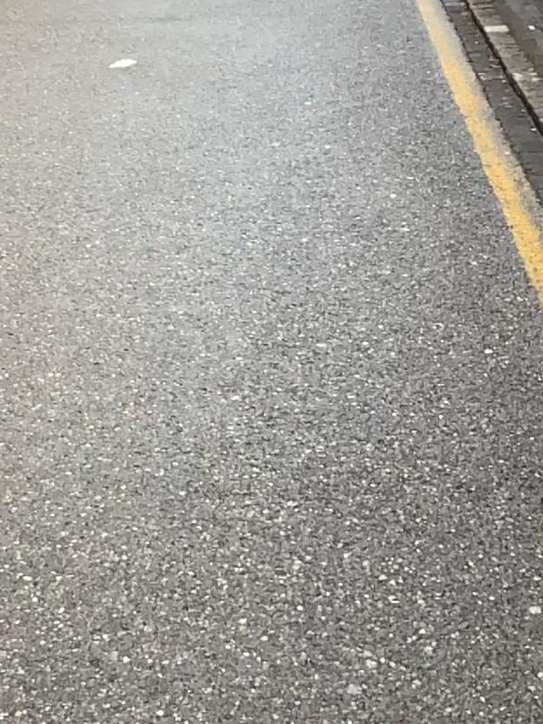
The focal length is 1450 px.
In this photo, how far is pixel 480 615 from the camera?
8.90 ft

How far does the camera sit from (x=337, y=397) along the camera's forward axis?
3577 mm

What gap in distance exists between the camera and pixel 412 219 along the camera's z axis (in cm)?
470

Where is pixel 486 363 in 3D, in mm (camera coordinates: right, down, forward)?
(555, 2, 3738)

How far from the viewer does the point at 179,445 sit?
3.37 metres

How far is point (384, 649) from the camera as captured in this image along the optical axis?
2.63 m

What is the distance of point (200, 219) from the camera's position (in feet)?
15.6

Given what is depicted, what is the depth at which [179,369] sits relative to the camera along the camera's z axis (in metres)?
3.75

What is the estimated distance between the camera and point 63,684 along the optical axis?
8.34 feet

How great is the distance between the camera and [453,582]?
2.83 m
